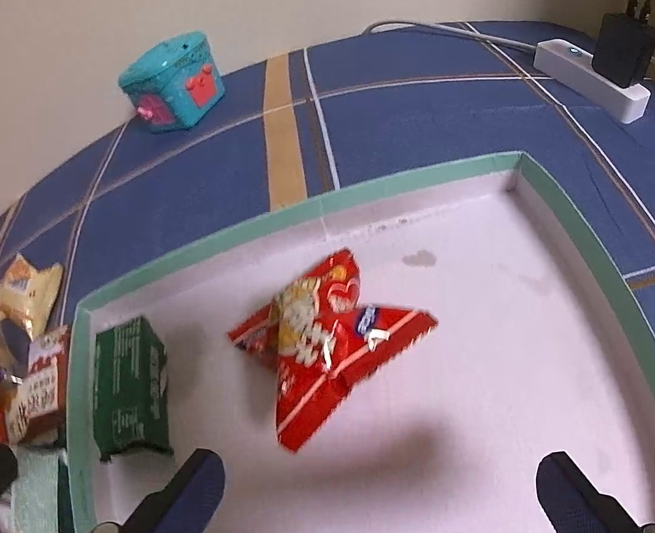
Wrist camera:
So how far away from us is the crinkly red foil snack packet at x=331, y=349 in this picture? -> About 130 mm.
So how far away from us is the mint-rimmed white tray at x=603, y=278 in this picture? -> About 149 mm.
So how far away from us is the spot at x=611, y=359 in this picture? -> About 141 mm.
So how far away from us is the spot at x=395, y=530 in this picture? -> About 126 mm.
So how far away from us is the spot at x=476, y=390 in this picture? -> About 153 mm.
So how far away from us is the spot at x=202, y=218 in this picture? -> About 260 mm.
